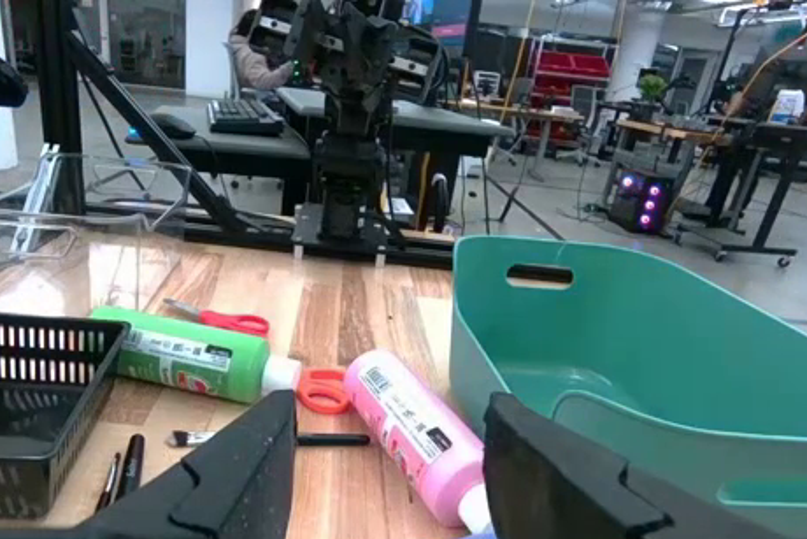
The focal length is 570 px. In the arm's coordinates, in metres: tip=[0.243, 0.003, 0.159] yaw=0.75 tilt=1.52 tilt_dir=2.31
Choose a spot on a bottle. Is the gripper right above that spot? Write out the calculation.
Bottle: pixel (423, 436)
Where the gripper would land: below the image
Error right in the image ≈ 0.061 m
Error up in the image ≈ 0.188 m
Image right, in the arm's axes = (cos(yaw), sin(yaw)) = (cos(0.75), sin(0.75)) = (0.732, 0.682)
Image up, in the arm's axes = (-sin(yaw), cos(yaw)) = (-0.682, 0.732)
Move = error right × image right + error up × image up = 0.061 × (0.732, 0.682) + 0.188 × (-0.682, 0.732) = (-0.084, 0.179) m
New position = tip + move = (0.243, 0.003) + (-0.084, 0.179) = (0.159, 0.182) m
Length of the move = √((-0.084)² + 0.179²) = 0.198 m
Lined up (within 0.02 m)? 0.198 ≥ 0.02, so no
